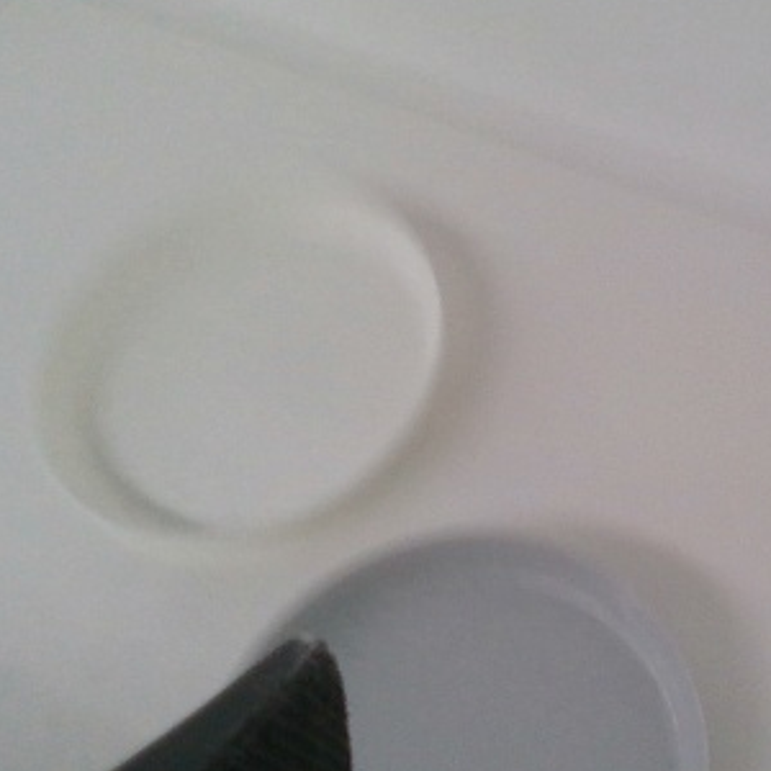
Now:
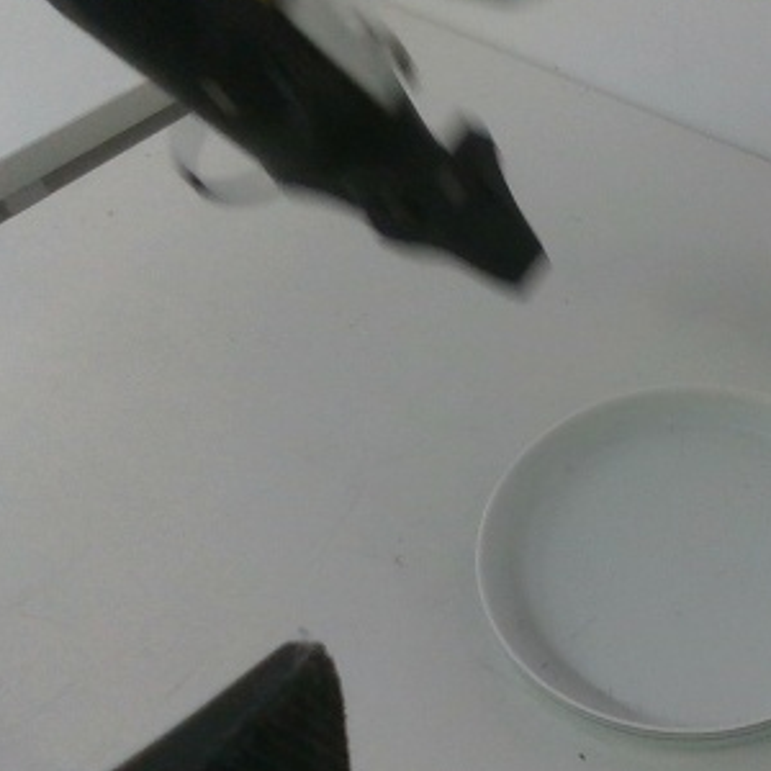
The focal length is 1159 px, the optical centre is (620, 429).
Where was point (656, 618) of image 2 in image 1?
out of view
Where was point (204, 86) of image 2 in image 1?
moved
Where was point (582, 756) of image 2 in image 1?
out of view
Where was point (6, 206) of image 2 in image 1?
out of view
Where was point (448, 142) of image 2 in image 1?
moved
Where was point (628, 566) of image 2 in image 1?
out of view
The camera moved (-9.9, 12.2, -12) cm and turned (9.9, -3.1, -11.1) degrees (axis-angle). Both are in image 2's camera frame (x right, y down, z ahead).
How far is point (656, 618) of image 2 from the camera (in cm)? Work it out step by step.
Same point in image 1: out of view, so can't triangulate
Depth ≈ 50.9 cm
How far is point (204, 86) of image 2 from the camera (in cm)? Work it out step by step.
Same point in image 1: it moved, so can't triangulate
Depth ≈ 36.9 cm
